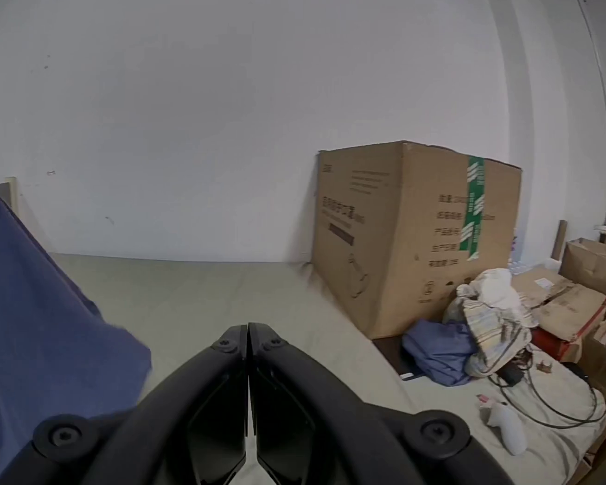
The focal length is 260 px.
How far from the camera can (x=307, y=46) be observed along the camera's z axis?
958 mm

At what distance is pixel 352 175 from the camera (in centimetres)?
80.7

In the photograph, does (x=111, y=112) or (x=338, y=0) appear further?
(x=338, y=0)

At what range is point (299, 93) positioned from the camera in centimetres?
101.6

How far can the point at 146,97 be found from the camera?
0.845 metres

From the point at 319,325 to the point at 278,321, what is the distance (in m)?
0.113

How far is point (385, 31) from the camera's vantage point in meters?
1.019

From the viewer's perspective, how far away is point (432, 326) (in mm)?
614

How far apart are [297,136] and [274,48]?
1.359 feet

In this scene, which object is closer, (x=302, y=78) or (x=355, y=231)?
(x=355, y=231)

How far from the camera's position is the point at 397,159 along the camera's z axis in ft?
1.870

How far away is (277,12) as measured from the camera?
875mm

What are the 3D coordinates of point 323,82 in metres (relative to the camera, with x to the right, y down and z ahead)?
(0.118, -0.696, 1.026)

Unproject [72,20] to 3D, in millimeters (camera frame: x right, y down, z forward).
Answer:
(-1055, -1057, 584)

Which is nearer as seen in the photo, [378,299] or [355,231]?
[378,299]

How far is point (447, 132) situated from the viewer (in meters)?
1.264

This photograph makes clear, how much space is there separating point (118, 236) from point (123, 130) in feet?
1.571

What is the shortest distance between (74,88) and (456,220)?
1.540 meters

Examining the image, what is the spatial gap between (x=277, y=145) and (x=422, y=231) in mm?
710

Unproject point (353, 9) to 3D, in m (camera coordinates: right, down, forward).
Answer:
(0.312, -1.111, 0.947)

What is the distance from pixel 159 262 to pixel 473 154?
1.794 meters
